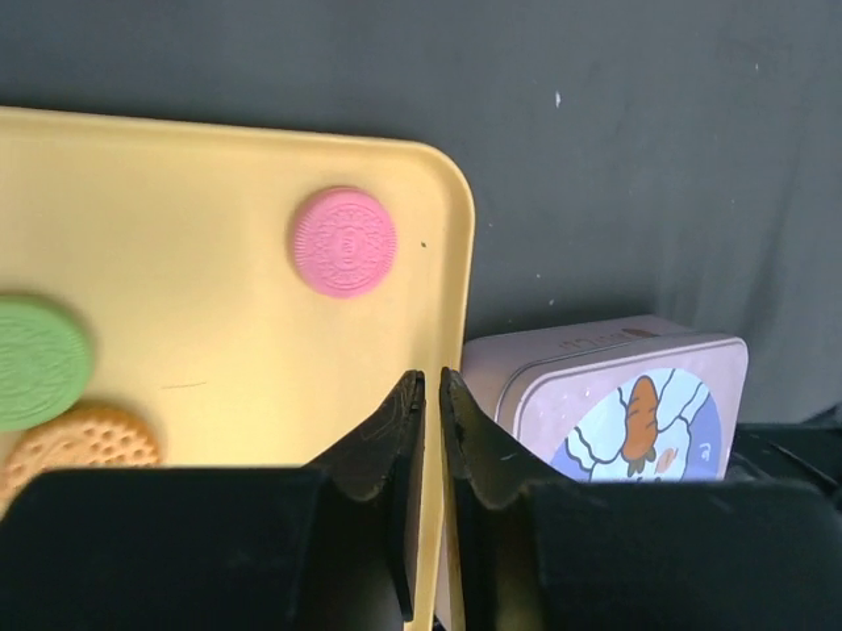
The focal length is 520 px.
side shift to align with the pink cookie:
left by 3.5 centimetres
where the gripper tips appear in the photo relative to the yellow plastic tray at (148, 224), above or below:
below
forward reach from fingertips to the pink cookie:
7.4 centimetres
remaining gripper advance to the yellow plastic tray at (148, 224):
5.5 centimetres
